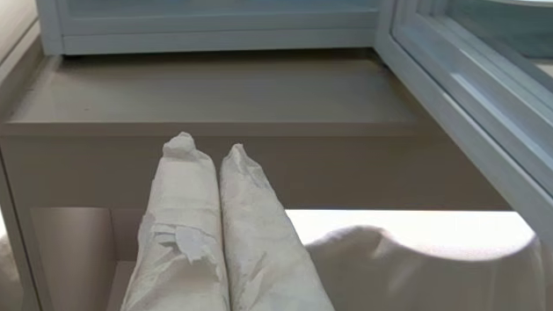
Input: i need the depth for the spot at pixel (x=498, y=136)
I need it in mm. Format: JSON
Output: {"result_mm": 417}
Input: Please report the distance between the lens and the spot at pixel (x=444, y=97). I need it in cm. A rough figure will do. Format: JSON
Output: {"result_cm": 47}
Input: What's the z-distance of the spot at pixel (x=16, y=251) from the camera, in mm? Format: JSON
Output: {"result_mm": 605}
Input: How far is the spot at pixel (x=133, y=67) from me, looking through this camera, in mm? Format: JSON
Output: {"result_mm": 612}
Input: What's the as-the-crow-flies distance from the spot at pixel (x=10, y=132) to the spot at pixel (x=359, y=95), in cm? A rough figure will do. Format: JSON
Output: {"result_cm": 33}
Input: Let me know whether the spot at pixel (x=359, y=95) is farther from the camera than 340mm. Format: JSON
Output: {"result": true}
